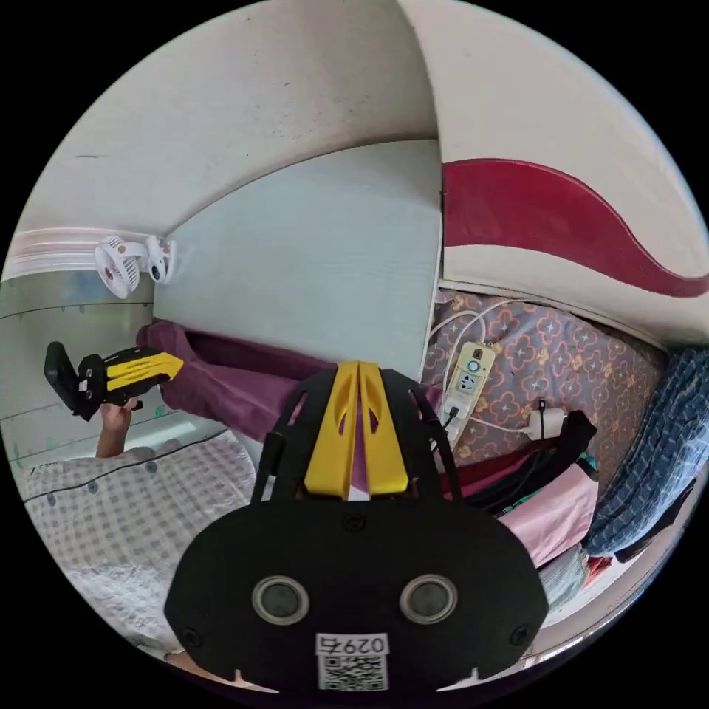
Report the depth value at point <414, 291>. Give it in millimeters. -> Point <414, 291> is at a depth of 211 millimeters.
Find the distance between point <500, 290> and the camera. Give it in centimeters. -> From the viewpoint of this photo, point <500, 290> is 36.9 centimeters away.
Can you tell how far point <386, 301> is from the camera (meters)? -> The z-distance from the camera to point <386, 301> is 0.226 meters.
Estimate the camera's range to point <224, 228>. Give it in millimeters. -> Along the camera's viewing axis, point <224, 228> is 331 millimeters out.
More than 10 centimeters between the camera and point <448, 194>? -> yes
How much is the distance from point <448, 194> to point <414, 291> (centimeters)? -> Point <448, 194> and point <414, 291> are 10.9 centimeters apart.
